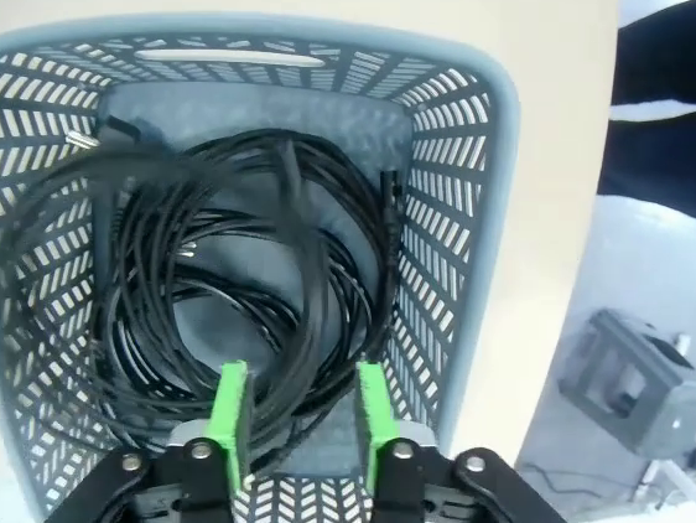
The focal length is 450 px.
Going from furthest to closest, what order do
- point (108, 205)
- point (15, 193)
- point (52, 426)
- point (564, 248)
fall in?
point (564, 248)
point (108, 205)
point (52, 426)
point (15, 193)

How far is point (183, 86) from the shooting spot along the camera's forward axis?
24.6 cm

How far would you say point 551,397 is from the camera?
4.395ft

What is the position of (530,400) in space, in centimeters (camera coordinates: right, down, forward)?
(14.5, 11.1, 32.8)

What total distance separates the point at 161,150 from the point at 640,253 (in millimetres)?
1416

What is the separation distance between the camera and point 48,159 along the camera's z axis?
0.201m

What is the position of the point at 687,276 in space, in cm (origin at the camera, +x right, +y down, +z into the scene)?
(117.7, 4.7, 125.4)

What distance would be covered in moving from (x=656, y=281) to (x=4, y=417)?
1608 mm

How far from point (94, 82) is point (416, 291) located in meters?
0.220

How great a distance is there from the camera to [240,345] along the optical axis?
0.296 metres

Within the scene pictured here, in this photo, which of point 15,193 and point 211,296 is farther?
point 211,296

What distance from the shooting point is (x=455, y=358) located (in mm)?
176

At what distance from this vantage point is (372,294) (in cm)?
28.6

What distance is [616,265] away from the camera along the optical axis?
1.223 meters

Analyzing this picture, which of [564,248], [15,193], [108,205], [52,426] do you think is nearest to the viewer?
[15,193]

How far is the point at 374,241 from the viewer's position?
0.889 feet

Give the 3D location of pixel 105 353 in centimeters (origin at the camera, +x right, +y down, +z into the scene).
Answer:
(-15.7, 5.9, 26.0)

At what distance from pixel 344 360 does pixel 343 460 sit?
0.102 metres

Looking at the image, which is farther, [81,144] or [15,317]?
[81,144]

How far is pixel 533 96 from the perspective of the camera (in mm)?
265

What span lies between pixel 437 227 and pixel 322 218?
8.6cm

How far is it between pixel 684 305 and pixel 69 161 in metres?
1.728

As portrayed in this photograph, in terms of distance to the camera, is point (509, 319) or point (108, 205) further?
point (509, 319)
